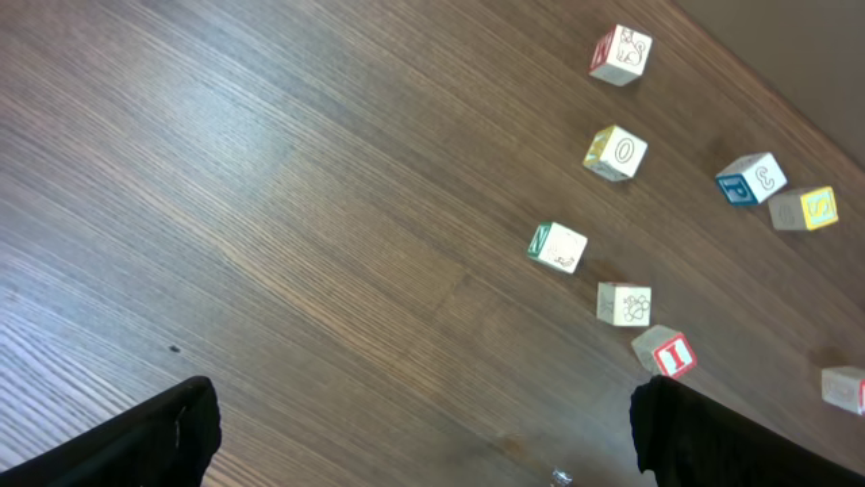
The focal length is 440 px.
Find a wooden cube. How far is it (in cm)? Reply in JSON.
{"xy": [662, 346], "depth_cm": 34.3}
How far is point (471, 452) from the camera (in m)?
0.356
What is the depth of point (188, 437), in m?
0.084
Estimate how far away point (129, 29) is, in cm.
31.6
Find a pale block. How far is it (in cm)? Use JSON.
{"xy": [557, 245], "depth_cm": 32.9}
